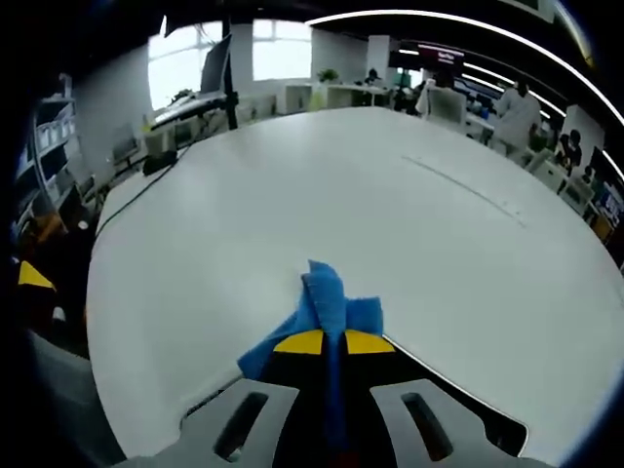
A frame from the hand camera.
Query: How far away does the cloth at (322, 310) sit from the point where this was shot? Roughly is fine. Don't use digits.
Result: five inches
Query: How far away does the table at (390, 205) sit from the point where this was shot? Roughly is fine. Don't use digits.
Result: ten inches
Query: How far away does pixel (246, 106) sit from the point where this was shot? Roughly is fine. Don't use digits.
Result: one hundred forty-six inches
